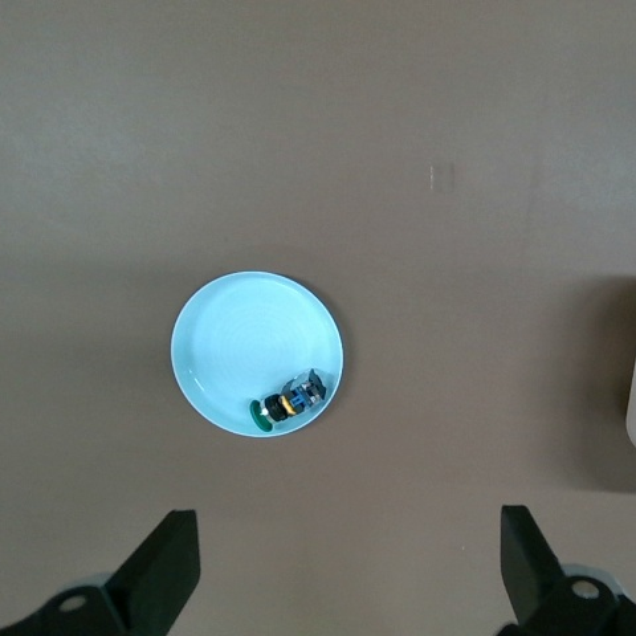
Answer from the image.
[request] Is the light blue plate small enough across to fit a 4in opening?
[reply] no
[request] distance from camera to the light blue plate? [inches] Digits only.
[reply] 22.4
